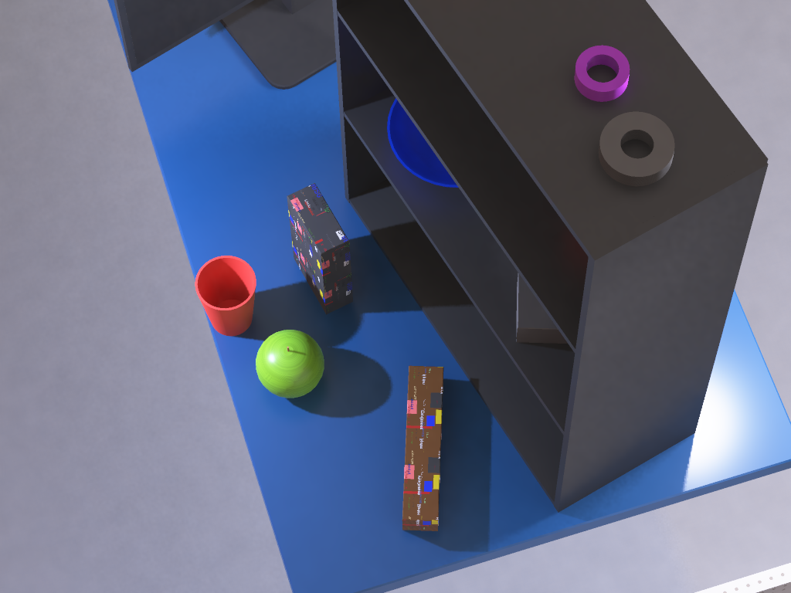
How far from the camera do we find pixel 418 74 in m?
2.57

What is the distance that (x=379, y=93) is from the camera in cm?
281.4

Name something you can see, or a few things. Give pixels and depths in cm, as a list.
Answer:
- box [320,248]: 279.6 cm

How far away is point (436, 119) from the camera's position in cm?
254.1

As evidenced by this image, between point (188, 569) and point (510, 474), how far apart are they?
3.482ft

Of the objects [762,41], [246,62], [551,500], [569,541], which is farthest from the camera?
[762,41]

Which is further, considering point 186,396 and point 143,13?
point 186,396

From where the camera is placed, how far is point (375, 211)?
9.833ft

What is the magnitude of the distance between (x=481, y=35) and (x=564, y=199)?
0.20m

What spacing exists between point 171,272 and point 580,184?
1.84m

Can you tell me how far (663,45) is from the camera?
7.605 feet

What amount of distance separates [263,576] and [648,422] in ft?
3.91

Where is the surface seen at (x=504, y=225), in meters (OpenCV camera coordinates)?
(0.116, -0.075, 2.484)

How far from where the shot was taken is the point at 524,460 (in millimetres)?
2854

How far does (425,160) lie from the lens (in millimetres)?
2767

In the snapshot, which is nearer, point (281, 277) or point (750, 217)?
point (750, 217)

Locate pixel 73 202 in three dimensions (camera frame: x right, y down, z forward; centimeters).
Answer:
(-55.9, -16.3, 406.5)

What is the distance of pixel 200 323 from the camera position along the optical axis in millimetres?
3962
